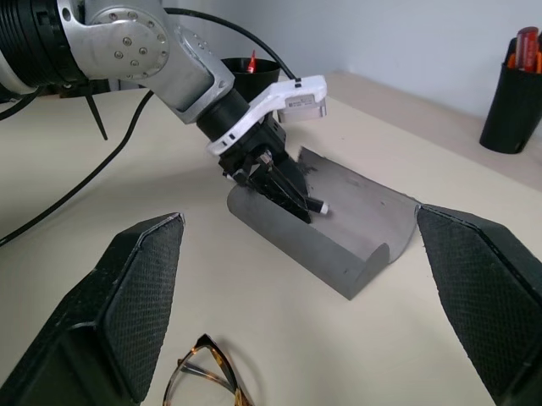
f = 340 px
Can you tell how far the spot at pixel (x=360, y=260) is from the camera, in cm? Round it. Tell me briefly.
The spot at pixel (x=360, y=260) sits 25 cm from the camera.
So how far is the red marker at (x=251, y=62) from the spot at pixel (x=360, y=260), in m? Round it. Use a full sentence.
Measured in 3D, the distance from the red marker at (x=251, y=62) to the spot at pixel (x=360, y=260) is 0.29 m.
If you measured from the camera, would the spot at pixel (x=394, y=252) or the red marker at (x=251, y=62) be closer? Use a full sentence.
In this photo, of the spot at pixel (x=394, y=252) and the red marker at (x=251, y=62), the one closer to the camera is the spot at pixel (x=394, y=252).
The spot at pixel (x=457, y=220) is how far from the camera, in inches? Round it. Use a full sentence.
From where the picture was taken, the spot at pixel (x=457, y=220) is about 3 in away.
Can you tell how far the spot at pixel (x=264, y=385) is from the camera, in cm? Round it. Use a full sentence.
The distance between the lens and the spot at pixel (x=264, y=385) is 20 cm.
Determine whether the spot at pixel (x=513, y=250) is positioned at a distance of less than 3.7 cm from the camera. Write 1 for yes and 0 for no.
0
